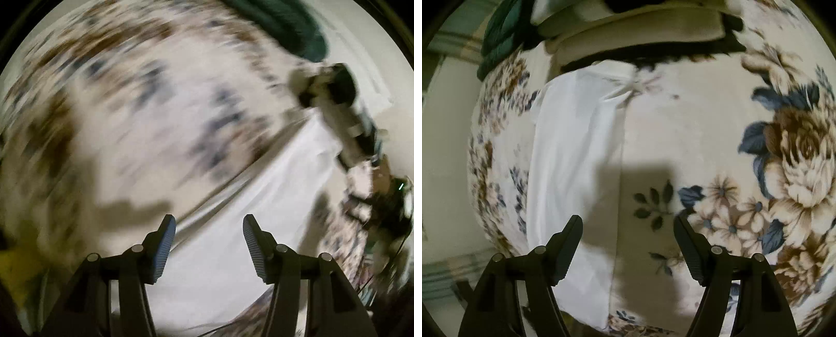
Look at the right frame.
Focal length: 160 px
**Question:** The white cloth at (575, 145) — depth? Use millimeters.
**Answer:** The depth is 185 millimeters.

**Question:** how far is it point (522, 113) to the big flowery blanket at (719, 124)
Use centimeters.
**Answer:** Close to 32.4 centimeters.

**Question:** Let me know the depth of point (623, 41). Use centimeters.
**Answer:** Roughly 14.1 centimeters.

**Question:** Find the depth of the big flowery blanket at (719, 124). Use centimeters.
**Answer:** About 12.2 centimeters.

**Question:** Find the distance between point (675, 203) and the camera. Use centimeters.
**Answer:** Roughly 14.4 centimeters.

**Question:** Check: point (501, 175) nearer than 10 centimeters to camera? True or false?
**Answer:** false

